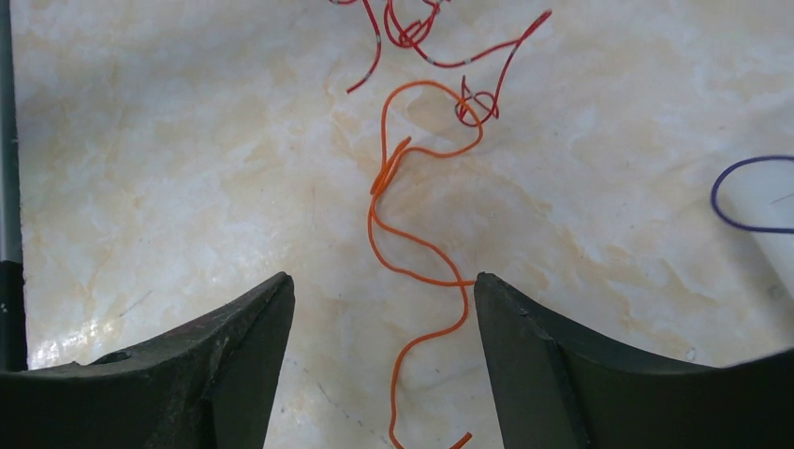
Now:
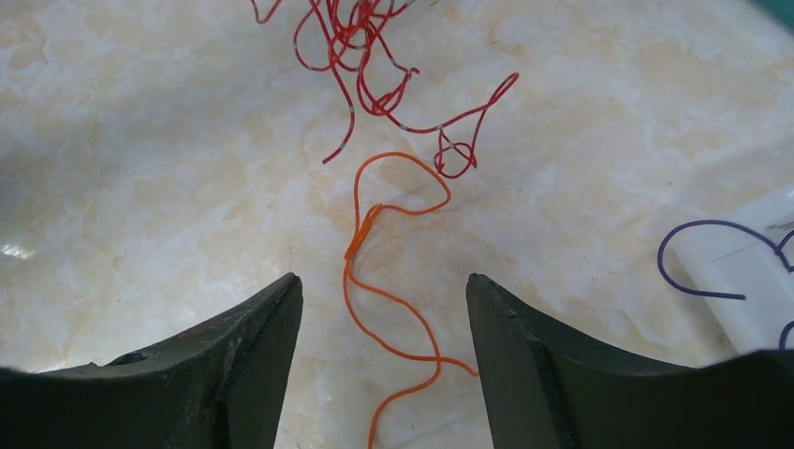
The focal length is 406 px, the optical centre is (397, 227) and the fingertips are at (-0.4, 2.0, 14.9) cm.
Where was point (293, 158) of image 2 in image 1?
[317, 99]
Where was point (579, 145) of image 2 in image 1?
[621, 88]
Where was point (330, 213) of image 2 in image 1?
[356, 155]
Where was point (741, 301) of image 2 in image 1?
out of view
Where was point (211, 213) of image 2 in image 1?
[232, 154]
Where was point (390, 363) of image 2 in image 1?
[415, 305]
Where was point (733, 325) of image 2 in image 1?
[789, 274]
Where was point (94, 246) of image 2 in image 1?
[115, 185]
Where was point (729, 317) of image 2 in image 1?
[786, 266]
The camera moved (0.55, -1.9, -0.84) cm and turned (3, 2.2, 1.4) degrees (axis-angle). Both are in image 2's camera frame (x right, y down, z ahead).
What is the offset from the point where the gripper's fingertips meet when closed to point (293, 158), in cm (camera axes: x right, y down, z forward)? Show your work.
Match in image 1: (317, 99)
Lens distortion: small
With the camera's turn undone = (317, 99) rotated by (-3, -2.2, -1.4) degrees = (299, 123)
Shift in y = 123 - 158 = -35 px
Pixels from centre = 123 - 227 = -104 px
Depth = (focal length × move down - pixels from centre × move ahead) / shift = (406 × (-1.9) - (-104) × (-0.84)) / (-35) = (-771.4 - 87.36) / (-35) = -858.76 / (-35) = 24.5 cm
Right of the camera = (x - centre x) × depth / focal length = (293 - 397) × 24.5 / 406 = -6.3 cm
Down from the camera = (y - centre y) × depth / focal length = (158 - 227) × 24.5 / 406 = -4.2 cm
From the fingertips = (right, down, depth) - fingertips = (-6.3, -4.2, 24.5) - (-0.4, 2.0, 14.9) = (-5.9, -6.2, 9.6) cm
Between the fingers? no
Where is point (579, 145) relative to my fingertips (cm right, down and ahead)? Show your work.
Match in image 1: (621, 88)
Lens distortion: small
With the camera's turn undone = (621, 88) rotated by (-3, -2.2, -1.4) degrees = (595, 109)
Shift in y = 109 - 145 = -36 px
Pixels from centre = 109 - 227 = -118 px
Depth = (focal length × move down - pixels from centre × move ahead) / shift = (406 × (-1.9) - (-118) × (-0.84)) / (-36) = (-771.4 - 99.12) / (-36) = -870.52 / (-36) = 24.2 cm
Right of the camera = (x - centre x) × depth / focal length = (579 - 397) × 24.2 / 406 = 10.8 cm
Down from the camera = (y - centre y) × depth / focal length = (145 - 227) × 24.2 / 406 = -4.9 cm
From the fingertips = (right, down, depth) - fingertips = (10.8, -4.9, 24.2) - (-0.4, 2.0, 14.9) = (11.2, -6.9, 9.3) cm
Between the fingers? no
